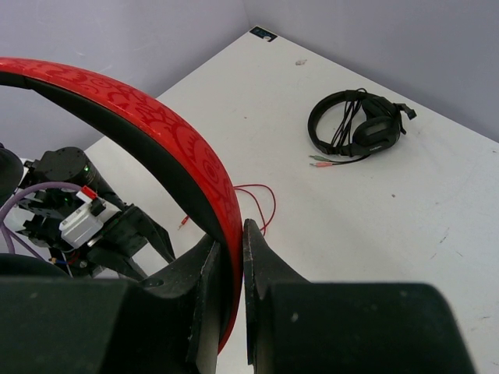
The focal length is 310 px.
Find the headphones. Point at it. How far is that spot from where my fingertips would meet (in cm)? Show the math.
Where the fingertips would meet: at (236, 225), depth ≈ 14.9 cm
Headphones: at (375, 135), depth ≈ 58.6 cm
Forward = object depth − fingertip depth = 58.6 − 14.9 = 43.7 cm
Right of the fingertips ≈ 24.8 cm
Down from the fingertips ≈ -12.4 cm
Total distance = √(forward² + right² + down²) = √(43.7² + 24.8² + (-12.4)²) = 51.8 cm
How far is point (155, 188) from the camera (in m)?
0.75
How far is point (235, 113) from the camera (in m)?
0.81
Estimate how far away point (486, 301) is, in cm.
45.7
